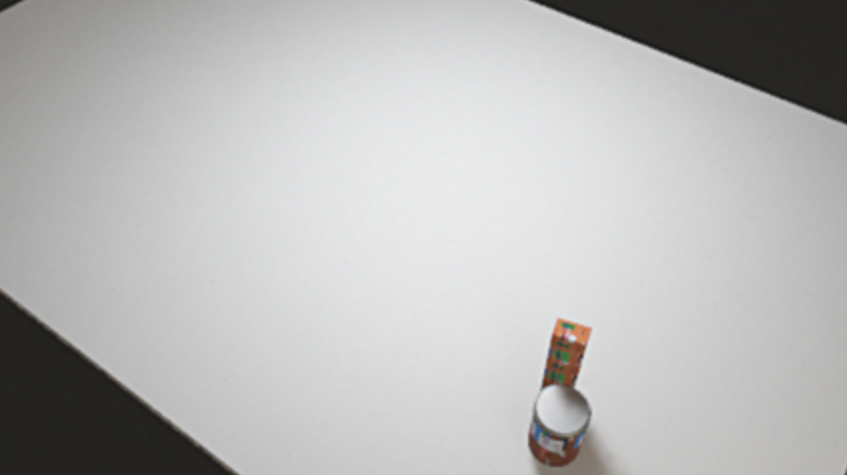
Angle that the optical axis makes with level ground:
50 degrees
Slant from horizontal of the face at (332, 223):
0 degrees
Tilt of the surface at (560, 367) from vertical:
0 degrees
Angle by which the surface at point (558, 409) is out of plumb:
90 degrees
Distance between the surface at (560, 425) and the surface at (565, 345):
10.0 cm
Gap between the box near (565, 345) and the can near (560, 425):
2.0 cm
